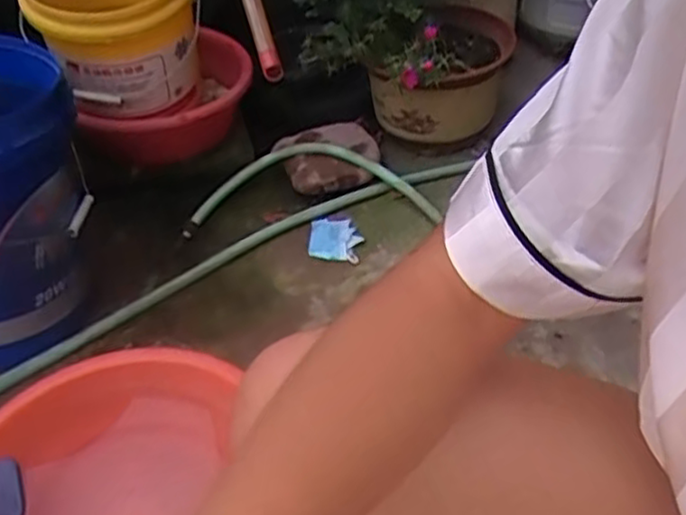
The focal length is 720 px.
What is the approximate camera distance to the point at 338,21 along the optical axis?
4.041 feet

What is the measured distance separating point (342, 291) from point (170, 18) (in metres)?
0.476

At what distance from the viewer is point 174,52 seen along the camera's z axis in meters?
1.113

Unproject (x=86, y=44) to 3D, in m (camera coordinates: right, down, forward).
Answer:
(-0.392, -0.325, 1.098)

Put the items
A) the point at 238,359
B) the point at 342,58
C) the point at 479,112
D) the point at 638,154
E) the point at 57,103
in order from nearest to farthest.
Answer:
the point at 638,154
the point at 57,103
the point at 238,359
the point at 342,58
the point at 479,112

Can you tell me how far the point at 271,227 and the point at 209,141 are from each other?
0.663 feet

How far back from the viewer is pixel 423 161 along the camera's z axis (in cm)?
134.3

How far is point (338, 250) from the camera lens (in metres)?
1.145

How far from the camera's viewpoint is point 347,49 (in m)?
1.157

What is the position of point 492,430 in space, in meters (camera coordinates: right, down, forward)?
(0.076, 0.088, 0.367)

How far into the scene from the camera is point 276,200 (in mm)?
1249

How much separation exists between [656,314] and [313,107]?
112.4cm

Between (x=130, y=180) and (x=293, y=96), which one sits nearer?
(x=130, y=180)

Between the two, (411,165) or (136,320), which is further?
(411,165)

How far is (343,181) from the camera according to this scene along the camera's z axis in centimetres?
124.5

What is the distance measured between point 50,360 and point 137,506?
0.320 meters

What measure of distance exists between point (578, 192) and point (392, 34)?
968 mm

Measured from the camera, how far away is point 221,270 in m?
1.135

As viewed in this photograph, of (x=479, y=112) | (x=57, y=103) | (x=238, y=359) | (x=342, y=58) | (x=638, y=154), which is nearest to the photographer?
(x=638, y=154)

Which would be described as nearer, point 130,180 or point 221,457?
point 221,457

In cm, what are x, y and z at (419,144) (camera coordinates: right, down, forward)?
(14.0, -20.7, 131.4)

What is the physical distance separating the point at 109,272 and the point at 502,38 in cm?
75.9

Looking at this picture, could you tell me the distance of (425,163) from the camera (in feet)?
4.429
